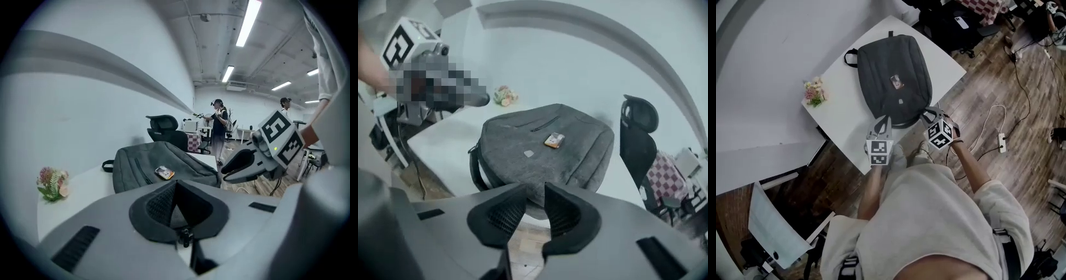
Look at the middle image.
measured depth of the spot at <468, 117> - 0.380 meters
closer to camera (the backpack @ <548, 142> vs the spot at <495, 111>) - the backpack @ <548, 142>
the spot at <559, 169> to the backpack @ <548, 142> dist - 0.081 meters
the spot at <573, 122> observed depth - 0.340 meters
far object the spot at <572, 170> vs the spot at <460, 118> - the spot at <460, 118>
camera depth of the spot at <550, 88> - 0.694 meters
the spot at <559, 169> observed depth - 0.195 meters
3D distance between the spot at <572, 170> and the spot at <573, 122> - 0.207 meters
